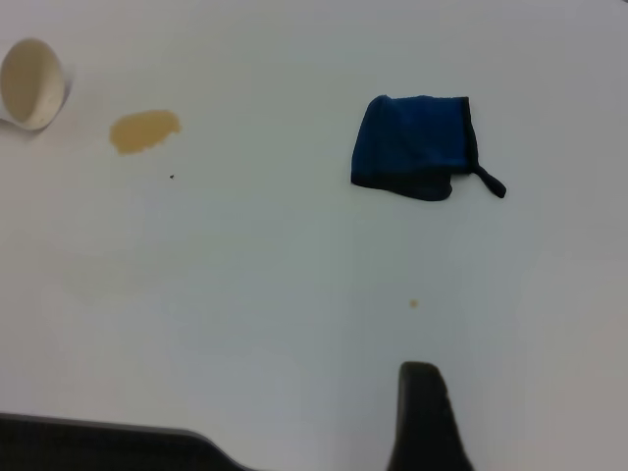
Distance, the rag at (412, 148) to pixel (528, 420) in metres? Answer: 0.27 meters
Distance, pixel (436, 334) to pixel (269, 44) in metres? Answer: 0.40 meters
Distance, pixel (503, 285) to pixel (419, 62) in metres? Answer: 0.29 meters
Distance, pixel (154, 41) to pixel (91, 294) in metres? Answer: 0.33 meters
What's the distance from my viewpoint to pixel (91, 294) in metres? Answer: 0.52 meters
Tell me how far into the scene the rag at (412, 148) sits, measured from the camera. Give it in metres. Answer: 0.60 meters
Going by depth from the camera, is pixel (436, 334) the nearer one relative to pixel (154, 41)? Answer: yes
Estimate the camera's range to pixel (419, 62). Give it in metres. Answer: 0.68 meters
